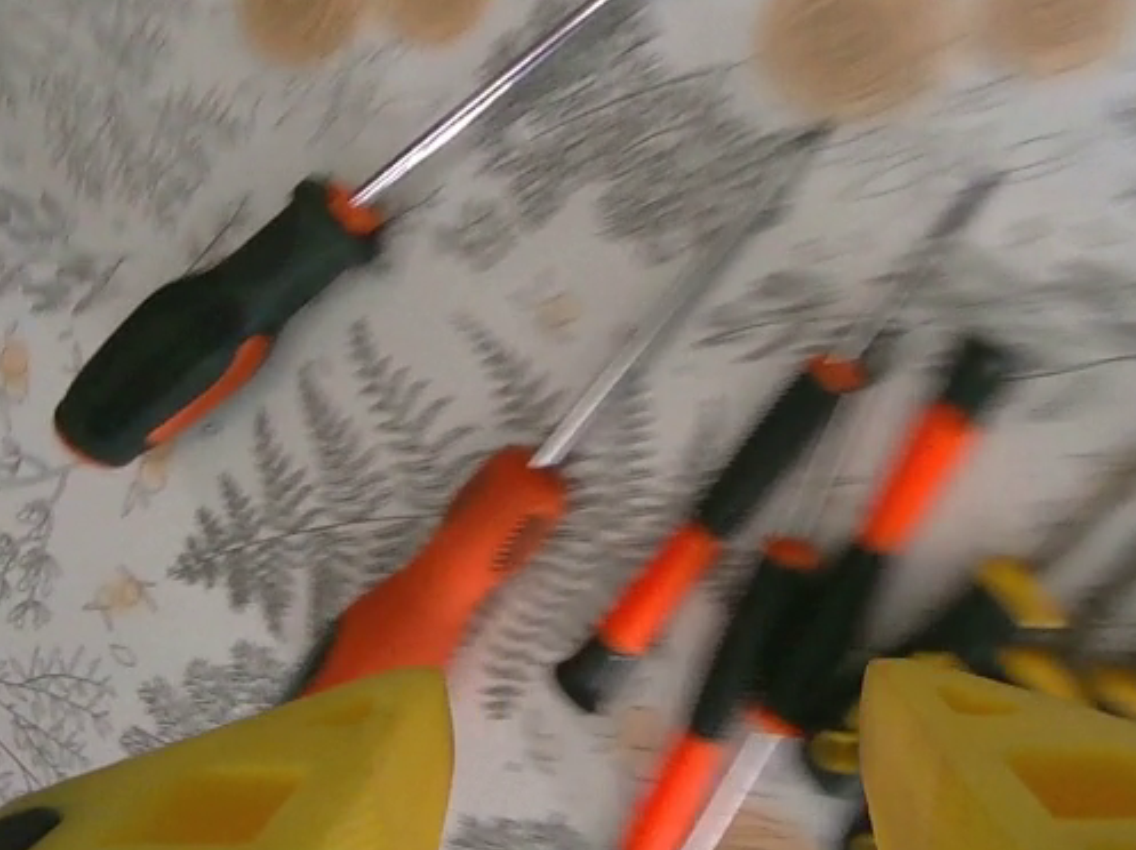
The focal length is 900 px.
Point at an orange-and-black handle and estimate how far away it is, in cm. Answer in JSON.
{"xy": [942, 439], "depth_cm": 18.0}
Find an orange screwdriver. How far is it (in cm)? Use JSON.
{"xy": [506, 510], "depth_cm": 19.8}
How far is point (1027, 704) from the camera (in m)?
0.08
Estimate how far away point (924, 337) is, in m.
0.19
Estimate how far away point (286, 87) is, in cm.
24.0
